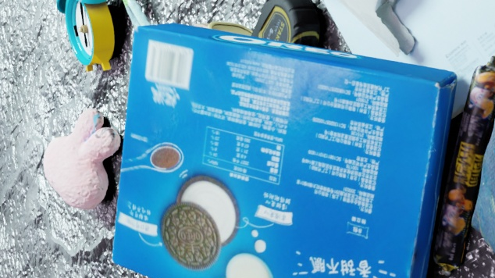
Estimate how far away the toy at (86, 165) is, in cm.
81.4
